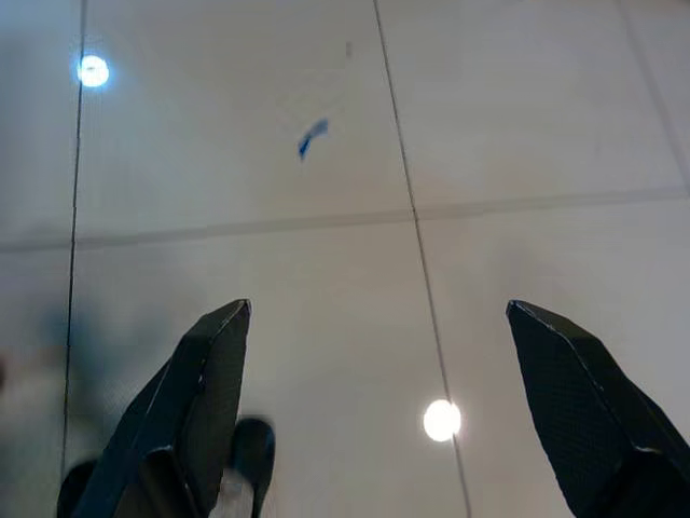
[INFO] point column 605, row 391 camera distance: 7.5 centimeters
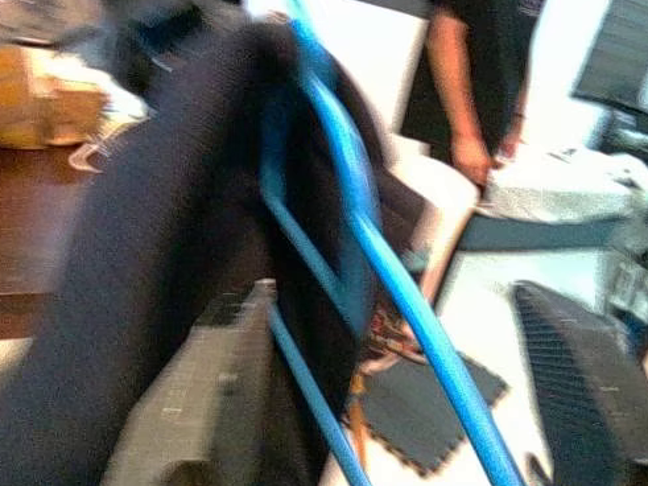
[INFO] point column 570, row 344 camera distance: 8.1 centimeters
